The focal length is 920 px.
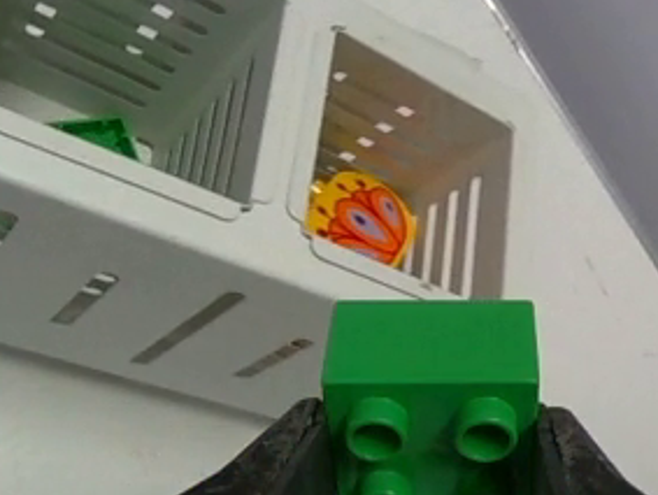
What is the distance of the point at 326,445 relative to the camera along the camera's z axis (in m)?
0.132

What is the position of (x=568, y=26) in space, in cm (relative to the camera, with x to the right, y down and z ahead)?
(15.5, -14.2, 58.5)

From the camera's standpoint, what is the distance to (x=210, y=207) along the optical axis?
24.6cm

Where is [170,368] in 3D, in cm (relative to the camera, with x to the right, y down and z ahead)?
(-5.3, 4.2, 32.4)

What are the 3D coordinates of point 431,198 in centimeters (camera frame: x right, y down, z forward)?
(4.0, -1.9, 35.7)

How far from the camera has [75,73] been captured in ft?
1.109

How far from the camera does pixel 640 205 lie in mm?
603

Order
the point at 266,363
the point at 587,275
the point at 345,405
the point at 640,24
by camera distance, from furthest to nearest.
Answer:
the point at 640,24 > the point at 587,275 > the point at 266,363 > the point at 345,405

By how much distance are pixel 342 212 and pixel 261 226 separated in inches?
3.52

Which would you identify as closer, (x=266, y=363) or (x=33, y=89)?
(x=266, y=363)

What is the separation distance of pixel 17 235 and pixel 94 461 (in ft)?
0.403

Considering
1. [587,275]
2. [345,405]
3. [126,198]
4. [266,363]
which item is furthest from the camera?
[587,275]

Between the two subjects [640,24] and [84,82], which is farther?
[640,24]

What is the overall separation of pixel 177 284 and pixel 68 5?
0.340 ft

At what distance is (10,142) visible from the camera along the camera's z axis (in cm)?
22.6

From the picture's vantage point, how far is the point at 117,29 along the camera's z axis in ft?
1.027

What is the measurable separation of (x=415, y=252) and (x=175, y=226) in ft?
0.444

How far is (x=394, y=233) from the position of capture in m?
0.349

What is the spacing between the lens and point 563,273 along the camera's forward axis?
0.506 m

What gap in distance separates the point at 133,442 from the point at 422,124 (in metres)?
0.159

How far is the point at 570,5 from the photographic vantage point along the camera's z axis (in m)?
0.578

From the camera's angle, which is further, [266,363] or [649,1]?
[649,1]
